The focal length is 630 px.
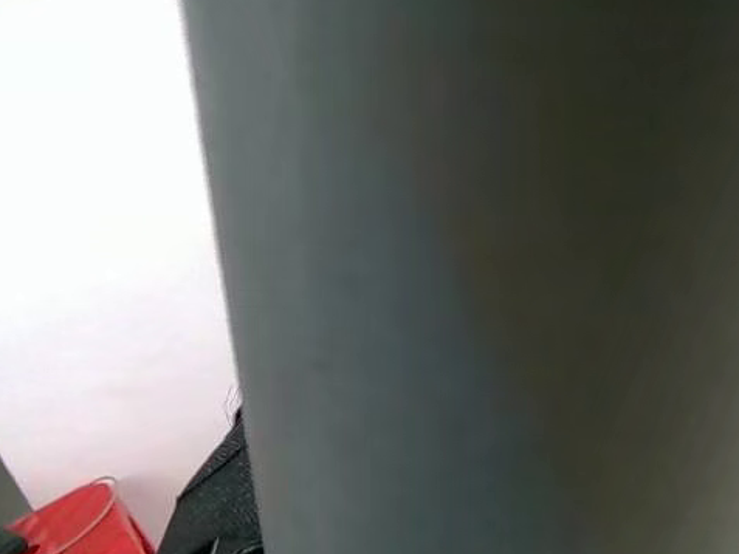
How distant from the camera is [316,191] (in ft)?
0.143

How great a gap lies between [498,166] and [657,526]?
3.4cm

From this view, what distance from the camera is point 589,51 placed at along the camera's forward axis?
0.038m

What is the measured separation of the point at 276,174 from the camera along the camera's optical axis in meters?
0.044

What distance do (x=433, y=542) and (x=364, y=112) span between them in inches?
1.40

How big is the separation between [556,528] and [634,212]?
0.027 m

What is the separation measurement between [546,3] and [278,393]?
3.5 cm

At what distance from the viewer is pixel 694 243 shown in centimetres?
4.2

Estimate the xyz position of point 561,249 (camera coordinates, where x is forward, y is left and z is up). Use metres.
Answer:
(0.042, -0.013, 0.002)

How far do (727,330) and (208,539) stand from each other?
5.4cm

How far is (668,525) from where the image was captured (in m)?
0.051

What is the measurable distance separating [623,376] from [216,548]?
0.149 feet

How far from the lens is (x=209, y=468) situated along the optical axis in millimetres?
79

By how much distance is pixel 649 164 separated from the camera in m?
0.040

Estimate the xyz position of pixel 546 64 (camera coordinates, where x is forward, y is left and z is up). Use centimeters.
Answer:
(3.9, -1.1, 1.3)

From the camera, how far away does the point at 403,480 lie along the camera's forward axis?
5.1 cm

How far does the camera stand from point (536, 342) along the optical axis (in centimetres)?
4.5

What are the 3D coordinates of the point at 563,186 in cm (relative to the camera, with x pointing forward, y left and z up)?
(4.1, -1.3, 0.6)
